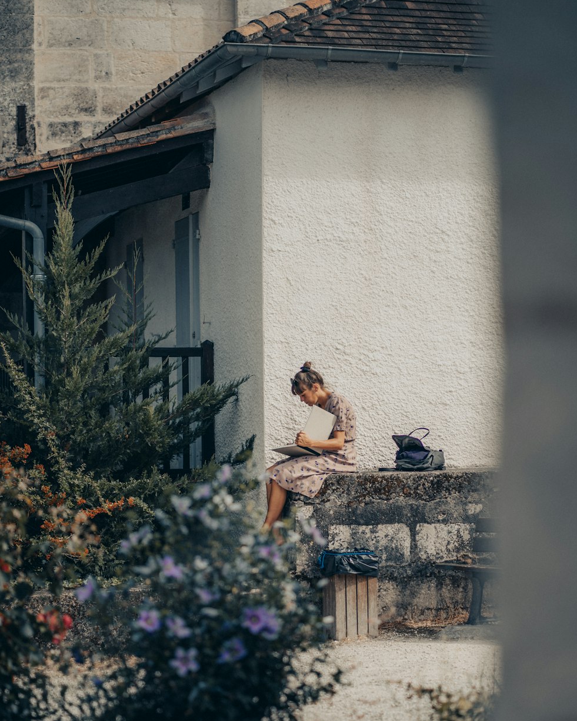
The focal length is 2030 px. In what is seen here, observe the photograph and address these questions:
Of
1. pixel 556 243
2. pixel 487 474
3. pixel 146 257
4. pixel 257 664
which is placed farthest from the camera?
pixel 146 257

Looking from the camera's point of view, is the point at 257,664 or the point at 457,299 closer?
the point at 257,664

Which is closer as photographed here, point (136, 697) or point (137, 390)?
point (136, 697)

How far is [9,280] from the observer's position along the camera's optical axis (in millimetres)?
24829

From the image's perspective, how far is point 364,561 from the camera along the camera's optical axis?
13156mm

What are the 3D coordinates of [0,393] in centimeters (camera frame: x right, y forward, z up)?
(-200, 1406, -23)

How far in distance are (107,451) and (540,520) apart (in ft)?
39.5

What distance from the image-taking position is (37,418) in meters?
13.7

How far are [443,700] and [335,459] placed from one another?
207 inches

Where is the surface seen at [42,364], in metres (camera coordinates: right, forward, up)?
(-1.74, 14.32, -0.03)

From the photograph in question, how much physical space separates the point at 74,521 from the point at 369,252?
3.75 meters

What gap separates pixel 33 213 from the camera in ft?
51.5

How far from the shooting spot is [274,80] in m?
15.2

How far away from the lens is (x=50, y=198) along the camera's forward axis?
16.7m

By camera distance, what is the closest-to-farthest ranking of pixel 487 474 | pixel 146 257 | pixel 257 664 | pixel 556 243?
pixel 556 243 < pixel 257 664 < pixel 487 474 < pixel 146 257

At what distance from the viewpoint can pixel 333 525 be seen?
1372cm

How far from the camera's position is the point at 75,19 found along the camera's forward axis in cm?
2466

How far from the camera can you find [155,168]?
62.2 feet

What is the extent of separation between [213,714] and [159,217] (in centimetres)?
1484

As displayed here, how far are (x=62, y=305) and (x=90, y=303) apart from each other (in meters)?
11.7

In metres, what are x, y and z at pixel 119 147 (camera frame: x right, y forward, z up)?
(-1.33, 15.89, 1.67)

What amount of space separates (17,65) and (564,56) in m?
22.8

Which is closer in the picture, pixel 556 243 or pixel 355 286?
pixel 556 243
